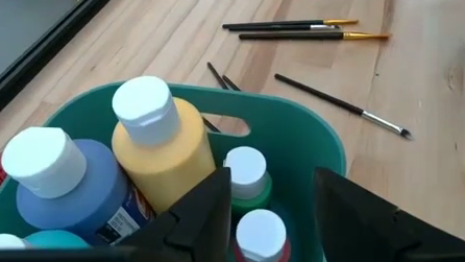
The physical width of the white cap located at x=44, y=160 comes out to 3.3 centimetres.
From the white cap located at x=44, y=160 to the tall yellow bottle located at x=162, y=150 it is 5.1 centimetres.
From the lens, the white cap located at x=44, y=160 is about 14.0 centimetres away.
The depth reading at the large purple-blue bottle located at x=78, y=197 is 15.6 centimetres.
